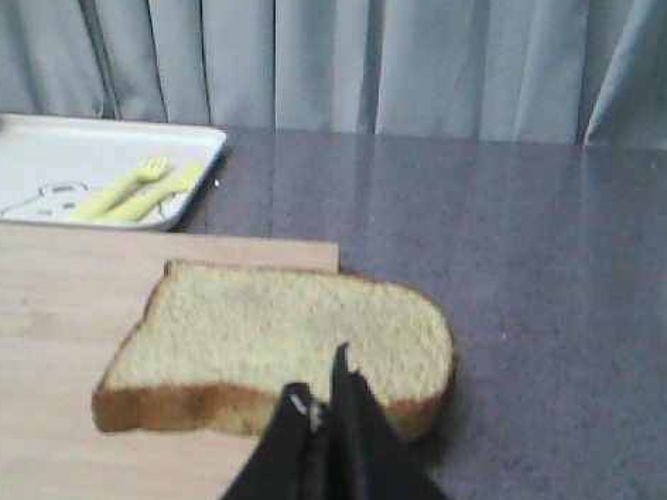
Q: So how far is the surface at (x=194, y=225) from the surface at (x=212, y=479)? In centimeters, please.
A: roughly 28 cm
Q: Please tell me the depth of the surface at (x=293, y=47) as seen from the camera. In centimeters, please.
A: 74 cm from the camera.
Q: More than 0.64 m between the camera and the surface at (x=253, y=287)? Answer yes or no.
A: no
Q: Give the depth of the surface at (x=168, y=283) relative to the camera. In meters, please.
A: I'd estimate 0.34 m.
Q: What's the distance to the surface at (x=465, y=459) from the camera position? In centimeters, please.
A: 29 cm from the camera.
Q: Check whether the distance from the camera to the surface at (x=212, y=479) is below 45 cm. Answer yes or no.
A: yes
